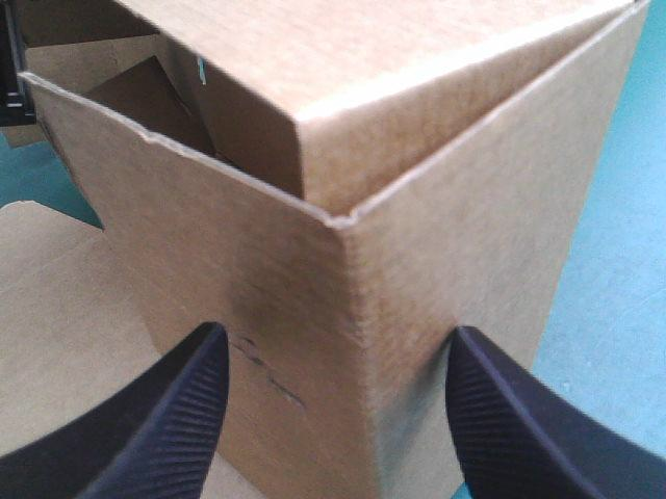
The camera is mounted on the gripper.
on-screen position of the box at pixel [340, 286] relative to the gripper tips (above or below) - above
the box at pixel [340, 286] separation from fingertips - 4 cm
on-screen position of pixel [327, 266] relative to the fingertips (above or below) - above
